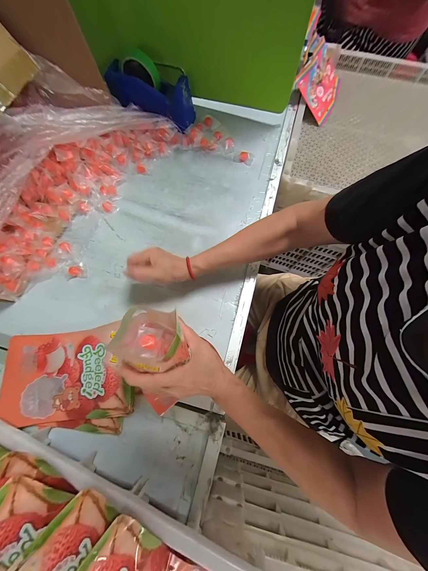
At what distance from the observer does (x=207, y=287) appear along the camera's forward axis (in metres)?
0.439

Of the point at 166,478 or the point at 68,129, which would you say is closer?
the point at 166,478

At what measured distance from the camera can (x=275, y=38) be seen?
0.448m

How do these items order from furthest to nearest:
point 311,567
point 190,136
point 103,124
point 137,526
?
point 190,136
point 103,124
point 311,567
point 137,526

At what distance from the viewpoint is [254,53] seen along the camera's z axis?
49.8cm

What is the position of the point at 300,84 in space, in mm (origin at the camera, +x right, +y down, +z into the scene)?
(254, -588, 584)

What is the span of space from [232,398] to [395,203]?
30.5cm

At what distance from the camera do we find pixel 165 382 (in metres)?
0.243

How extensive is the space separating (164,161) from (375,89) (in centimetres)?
74.5

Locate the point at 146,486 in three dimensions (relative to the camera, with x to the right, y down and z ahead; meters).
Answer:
(-0.119, 0.351, 0.349)

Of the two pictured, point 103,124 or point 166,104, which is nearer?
point 103,124

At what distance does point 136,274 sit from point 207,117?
0.545 m

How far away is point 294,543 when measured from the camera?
0.346 meters

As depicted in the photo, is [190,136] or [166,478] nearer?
[166,478]

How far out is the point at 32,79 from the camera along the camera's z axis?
14.99 inches

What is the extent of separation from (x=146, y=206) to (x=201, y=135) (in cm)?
25.1

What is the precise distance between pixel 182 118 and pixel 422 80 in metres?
0.815

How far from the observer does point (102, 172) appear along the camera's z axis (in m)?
0.503

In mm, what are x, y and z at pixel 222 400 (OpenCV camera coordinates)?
(12, 163, 284)

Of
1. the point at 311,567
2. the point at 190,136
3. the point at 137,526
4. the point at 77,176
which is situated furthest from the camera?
the point at 190,136

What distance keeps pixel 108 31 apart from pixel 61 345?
714 millimetres

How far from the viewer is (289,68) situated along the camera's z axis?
2.094 ft

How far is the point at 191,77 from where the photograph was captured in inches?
22.71
